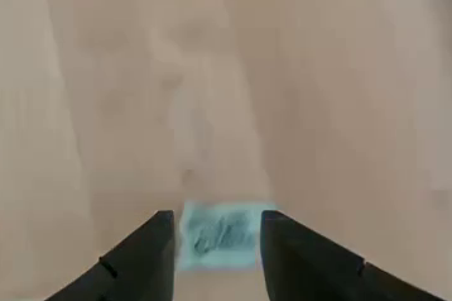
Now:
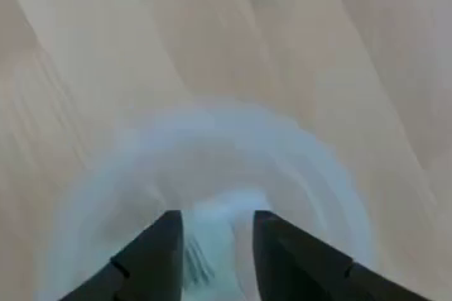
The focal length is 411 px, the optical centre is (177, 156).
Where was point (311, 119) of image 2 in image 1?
[210, 296]
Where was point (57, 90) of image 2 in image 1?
out of view
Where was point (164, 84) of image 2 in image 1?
[80, 237]
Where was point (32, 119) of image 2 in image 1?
out of view
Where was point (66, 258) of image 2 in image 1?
out of view
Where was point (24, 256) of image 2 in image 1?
out of view
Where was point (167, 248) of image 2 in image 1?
on the gripper
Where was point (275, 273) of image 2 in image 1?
on the gripper
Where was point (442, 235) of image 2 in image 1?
out of view
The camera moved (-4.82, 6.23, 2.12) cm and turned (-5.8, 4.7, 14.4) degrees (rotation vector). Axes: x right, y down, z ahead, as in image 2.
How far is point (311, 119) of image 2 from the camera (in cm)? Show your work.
In image 1: (210, 296)
Lens distortion: small
With the camera's turn undone = (210, 296) rotated by (5.8, -4.7, -14.4) degrees = (204, 243)
Shift in y = 243 − 119 = 124 px
Pixels from centre = 243 − 156 = 87 px
Depth = (focal length × move down − pixels from centre × move ahead) ÷ shift = (411 × 6.23 − 87 × 2.12) ÷ 124 = (2560.53 − 184.44) ÷ 124 = 2376.09 ÷ 124 = 19.2 cm
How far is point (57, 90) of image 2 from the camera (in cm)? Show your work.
In image 1: out of view, so can't triangulate
Depth by eye ≈ 16.3 cm
